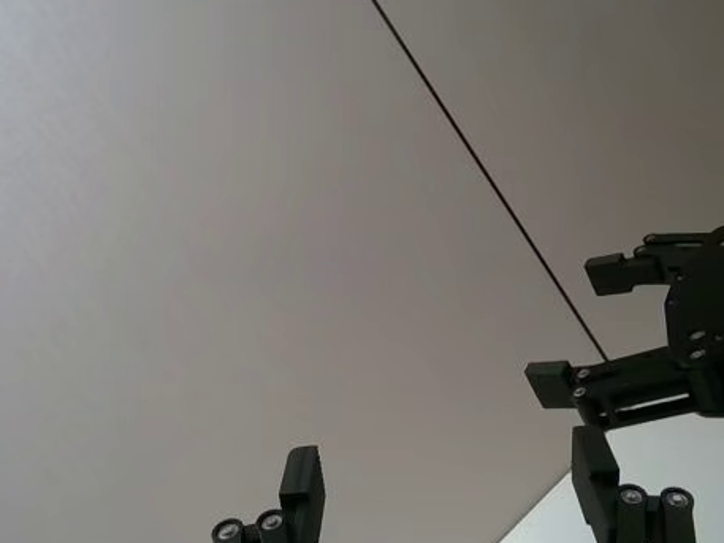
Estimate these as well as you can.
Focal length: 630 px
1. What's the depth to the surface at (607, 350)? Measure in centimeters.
60.2
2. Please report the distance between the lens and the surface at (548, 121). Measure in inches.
22.3
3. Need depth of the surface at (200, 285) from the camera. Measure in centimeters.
49.0
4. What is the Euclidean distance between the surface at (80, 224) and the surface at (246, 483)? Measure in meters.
0.236
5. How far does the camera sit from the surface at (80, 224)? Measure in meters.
0.461
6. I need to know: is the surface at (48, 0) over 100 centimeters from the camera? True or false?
false
